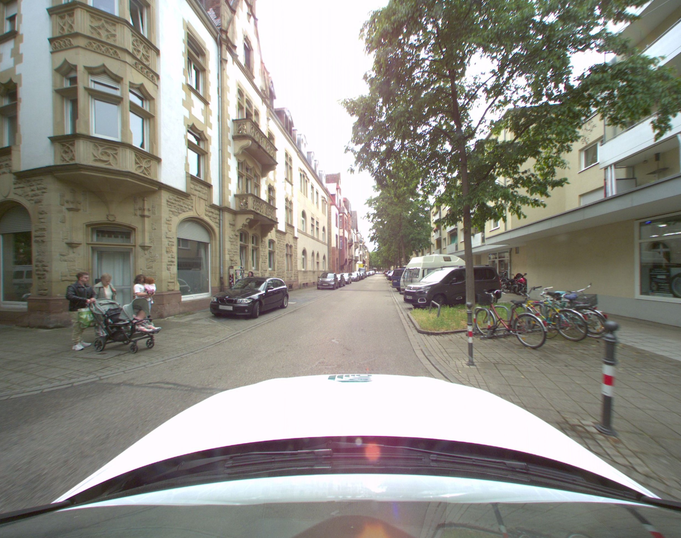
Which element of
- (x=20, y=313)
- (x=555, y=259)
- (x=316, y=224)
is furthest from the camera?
(x=316, y=224)

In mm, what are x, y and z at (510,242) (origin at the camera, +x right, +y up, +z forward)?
(9283, 1403, 14545)

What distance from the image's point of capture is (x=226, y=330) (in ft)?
25.7

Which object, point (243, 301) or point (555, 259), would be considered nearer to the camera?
point (243, 301)

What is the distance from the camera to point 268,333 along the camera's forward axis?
737 cm

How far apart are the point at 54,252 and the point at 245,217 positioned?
683cm

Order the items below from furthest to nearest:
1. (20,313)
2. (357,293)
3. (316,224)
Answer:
(316,224) → (357,293) → (20,313)

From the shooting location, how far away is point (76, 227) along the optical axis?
8.23 m

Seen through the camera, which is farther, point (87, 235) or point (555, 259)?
point (555, 259)

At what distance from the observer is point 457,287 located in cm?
1127

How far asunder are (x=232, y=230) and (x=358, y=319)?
7993 millimetres

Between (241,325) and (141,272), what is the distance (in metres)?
3.93

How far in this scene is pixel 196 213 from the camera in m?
11.1

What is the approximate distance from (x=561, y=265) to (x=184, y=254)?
16.8 meters

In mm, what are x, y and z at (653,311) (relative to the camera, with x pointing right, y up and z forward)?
(8714, -1170, 7306)

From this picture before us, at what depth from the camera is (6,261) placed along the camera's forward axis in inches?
368

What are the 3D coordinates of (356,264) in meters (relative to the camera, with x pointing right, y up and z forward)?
(4.59, 1.05, 78.18)

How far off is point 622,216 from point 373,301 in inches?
412

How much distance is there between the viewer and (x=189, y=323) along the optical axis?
861 centimetres

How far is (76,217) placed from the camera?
825 centimetres

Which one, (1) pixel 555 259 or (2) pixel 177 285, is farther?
(1) pixel 555 259

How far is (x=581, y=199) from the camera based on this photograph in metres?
16.3

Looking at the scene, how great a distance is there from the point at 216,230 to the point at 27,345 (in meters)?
7.28
